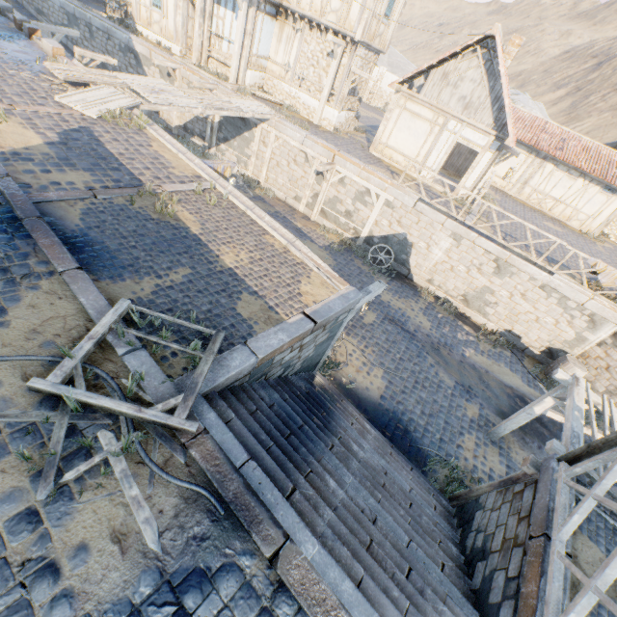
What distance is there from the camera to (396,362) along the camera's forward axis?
10.5 m

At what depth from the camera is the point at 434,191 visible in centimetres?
1538

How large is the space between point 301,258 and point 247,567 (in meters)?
5.43

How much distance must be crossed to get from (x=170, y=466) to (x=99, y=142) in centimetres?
819

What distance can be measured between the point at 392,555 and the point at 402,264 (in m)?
12.6

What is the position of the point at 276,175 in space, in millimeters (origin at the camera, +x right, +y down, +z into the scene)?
(-1700, -6976, 16234)

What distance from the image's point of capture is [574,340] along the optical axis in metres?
12.7

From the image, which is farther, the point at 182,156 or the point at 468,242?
the point at 468,242

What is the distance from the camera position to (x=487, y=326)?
1406 centimetres

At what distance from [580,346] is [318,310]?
12.9 metres

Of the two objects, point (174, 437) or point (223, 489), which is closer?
point (223, 489)

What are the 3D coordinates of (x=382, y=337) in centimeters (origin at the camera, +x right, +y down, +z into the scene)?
(267, 106, 1116)

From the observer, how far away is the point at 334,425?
633 cm

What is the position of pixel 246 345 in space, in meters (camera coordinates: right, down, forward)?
(-0.95, 0.57, 4.73)

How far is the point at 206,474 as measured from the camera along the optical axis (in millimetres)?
3279

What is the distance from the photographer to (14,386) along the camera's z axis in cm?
331

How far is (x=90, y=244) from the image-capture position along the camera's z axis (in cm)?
517

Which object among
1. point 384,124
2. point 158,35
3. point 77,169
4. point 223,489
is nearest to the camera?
point 223,489

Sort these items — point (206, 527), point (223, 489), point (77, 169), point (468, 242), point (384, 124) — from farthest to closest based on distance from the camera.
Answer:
point (384, 124) > point (468, 242) > point (77, 169) > point (223, 489) > point (206, 527)

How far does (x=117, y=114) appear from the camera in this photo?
896 centimetres

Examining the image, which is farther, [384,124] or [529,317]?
[384,124]

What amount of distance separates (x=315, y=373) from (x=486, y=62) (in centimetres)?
1462

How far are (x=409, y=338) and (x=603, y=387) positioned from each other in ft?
26.5
